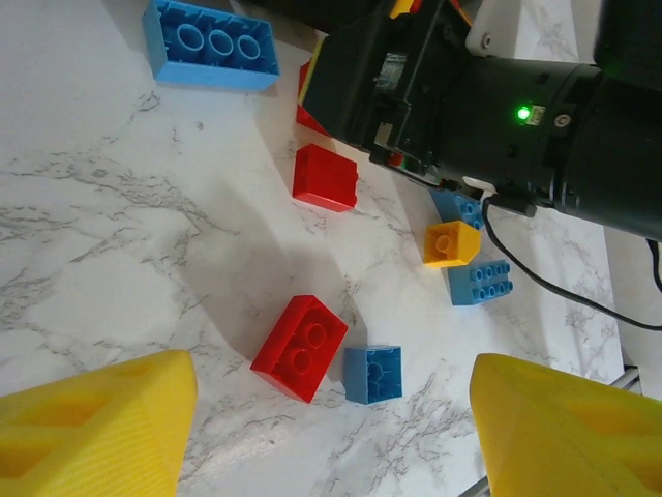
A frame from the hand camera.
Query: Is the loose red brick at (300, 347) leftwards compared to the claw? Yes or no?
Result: yes
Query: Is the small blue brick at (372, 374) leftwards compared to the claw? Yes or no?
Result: no
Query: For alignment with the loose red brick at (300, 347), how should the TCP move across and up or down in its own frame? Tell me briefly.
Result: It's 0.018 metres left and 0.080 metres down.
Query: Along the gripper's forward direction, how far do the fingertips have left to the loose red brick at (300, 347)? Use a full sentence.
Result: The along-axis distance from the fingertips to the loose red brick at (300, 347) works out to 0.093 metres.
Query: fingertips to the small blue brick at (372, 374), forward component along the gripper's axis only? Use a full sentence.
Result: To be level with the small blue brick at (372, 374), the gripper must still advance 0.117 metres.
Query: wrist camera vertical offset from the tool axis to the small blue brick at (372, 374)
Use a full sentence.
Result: In the end effector's frame, the small blue brick at (372, 374)'s up/down displacement from the approach line is 0.126 metres down.
